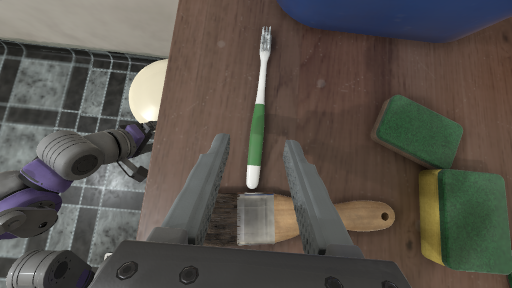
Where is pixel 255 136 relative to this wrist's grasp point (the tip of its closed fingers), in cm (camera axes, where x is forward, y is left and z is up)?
(5.5, 0.1, 1.0)

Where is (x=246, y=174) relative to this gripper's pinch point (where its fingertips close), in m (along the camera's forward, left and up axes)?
(0.058, 0.011, -0.032)

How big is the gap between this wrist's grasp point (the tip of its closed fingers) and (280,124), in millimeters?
78

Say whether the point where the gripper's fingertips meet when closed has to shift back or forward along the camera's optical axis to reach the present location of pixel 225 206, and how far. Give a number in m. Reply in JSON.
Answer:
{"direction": "forward", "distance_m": 0.036}

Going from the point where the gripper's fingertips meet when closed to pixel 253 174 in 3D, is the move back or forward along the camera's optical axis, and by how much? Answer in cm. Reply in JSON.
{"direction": "forward", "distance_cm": 4.9}

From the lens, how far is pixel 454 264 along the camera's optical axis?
19.1 centimetres

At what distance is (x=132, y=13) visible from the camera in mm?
728

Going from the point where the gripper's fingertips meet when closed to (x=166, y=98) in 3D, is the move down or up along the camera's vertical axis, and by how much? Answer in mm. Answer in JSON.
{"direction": "up", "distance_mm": 54}

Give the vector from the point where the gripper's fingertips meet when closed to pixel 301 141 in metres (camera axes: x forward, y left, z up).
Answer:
(0.067, -0.052, 0.005)

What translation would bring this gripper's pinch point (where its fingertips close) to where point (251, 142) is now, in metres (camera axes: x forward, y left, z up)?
(0.055, 0.006, 0.003)

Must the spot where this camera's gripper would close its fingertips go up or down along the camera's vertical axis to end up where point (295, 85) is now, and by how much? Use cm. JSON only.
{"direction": "up", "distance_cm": 7.2}

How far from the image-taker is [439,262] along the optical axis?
201mm

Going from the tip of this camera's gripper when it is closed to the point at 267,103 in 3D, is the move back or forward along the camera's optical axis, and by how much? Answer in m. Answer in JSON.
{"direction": "forward", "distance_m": 0.073}

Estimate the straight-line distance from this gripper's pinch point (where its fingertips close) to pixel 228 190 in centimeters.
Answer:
8.0

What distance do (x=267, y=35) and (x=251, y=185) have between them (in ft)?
0.567

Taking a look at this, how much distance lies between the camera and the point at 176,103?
0.236m

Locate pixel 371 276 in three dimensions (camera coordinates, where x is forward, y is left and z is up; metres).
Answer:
(0.056, -0.031, -0.036)

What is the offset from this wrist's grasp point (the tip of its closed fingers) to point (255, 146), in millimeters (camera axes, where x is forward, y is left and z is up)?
(53, 1, -1)
